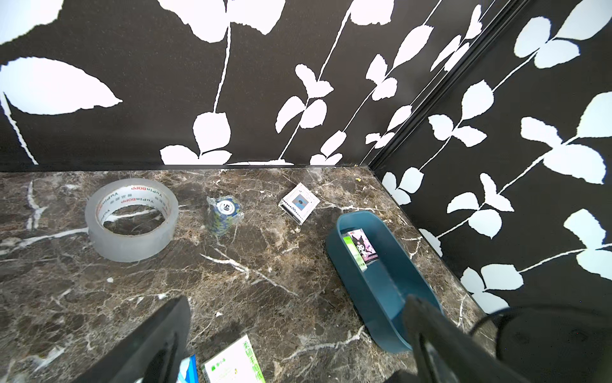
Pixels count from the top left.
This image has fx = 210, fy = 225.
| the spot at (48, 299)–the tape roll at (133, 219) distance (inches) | 4 |
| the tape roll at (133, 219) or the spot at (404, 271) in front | tape roll at (133, 219) |
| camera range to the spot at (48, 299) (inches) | 9 |
